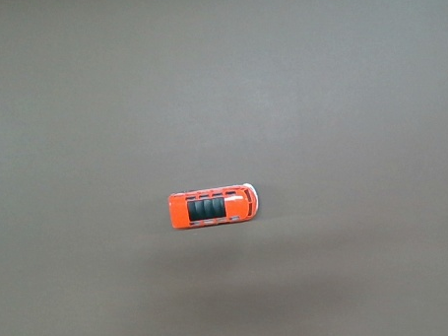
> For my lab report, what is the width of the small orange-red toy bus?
About 4.9 cm.
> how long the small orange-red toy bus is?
About 12.1 cm.
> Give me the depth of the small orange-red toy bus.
About 51.1 cm.
